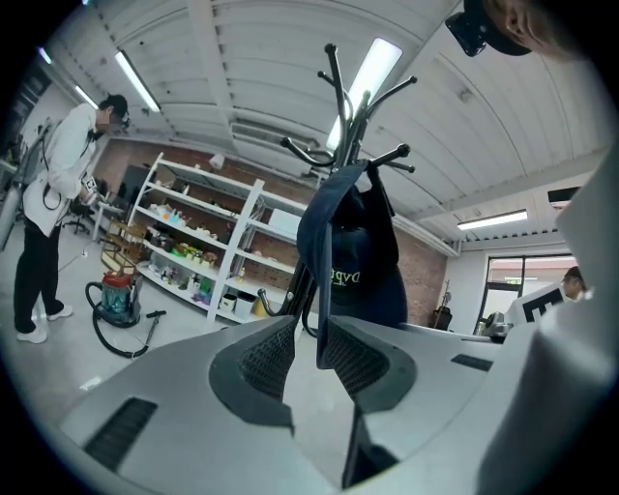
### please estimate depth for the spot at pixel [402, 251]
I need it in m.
Depth: 2.929 meters.

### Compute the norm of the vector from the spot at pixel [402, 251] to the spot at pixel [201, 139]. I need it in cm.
Around 498.6 centimeters, point to point.

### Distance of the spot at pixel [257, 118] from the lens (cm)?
It's about 161.7 centimeters away.

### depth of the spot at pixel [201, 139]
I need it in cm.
The depth is 225.6 centimeters.

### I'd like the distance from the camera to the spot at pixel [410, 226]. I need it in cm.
The camera is 264.9 centimeters from the spot at pixel [410, 226].

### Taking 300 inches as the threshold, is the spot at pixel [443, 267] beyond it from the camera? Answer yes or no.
No.

